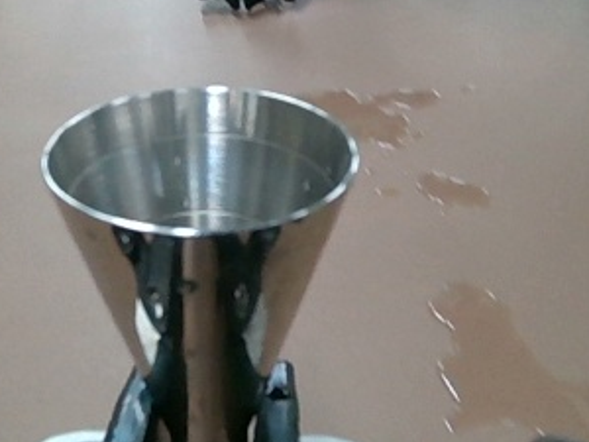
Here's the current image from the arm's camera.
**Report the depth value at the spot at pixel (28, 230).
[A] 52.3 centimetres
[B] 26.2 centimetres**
[A]

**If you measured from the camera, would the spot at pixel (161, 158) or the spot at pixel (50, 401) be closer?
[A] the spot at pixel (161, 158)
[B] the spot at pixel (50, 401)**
[A]

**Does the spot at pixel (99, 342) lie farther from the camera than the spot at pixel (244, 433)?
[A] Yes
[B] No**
[A]

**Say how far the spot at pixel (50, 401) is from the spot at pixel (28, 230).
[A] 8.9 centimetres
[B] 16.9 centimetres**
[B]

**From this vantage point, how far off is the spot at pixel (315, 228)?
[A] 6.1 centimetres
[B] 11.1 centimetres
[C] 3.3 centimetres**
[B]

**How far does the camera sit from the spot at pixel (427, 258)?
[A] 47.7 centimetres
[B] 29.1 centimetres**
[A]

